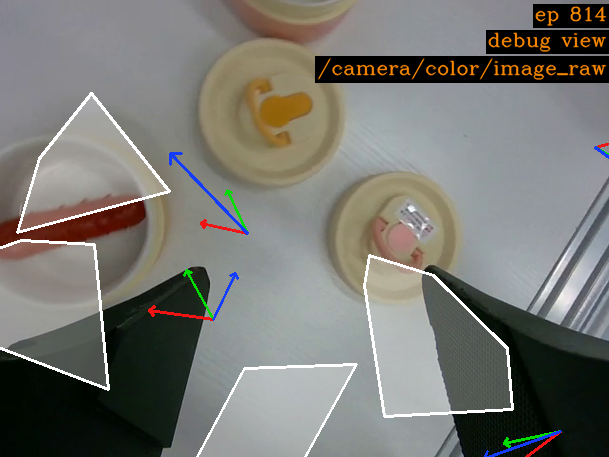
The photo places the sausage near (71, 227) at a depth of 9.6 inches.
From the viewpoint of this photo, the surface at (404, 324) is 13.4 inches away.
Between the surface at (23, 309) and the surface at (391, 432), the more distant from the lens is the surface at (391, 432).
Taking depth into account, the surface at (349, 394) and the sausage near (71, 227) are 10.2 inches apart.
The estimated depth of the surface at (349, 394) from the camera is 13.1 inches.
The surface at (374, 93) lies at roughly 12.8 inches from the camera.
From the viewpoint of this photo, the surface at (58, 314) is 11.2 inches away.
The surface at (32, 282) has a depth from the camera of 9.9 inches.
